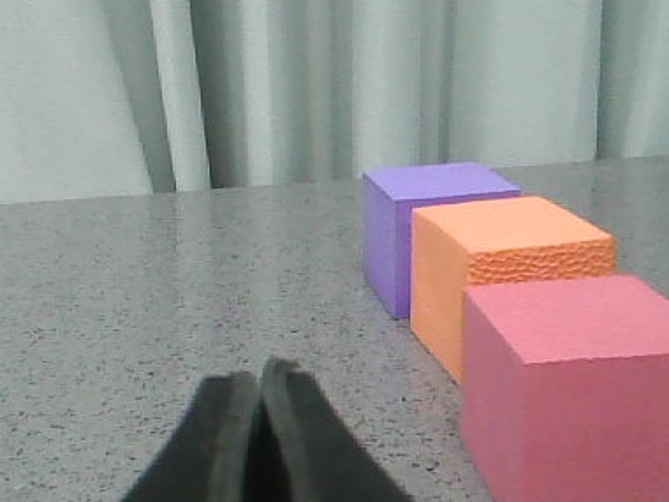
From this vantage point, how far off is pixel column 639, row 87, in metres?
0.705 metres.
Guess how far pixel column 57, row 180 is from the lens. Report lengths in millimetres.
643 millimetres.
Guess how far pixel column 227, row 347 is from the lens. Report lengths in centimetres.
39.4 centimetres.
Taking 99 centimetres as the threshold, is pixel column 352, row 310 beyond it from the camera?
No.
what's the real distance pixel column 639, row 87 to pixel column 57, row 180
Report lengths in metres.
0.461 metres.
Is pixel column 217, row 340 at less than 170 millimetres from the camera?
No.
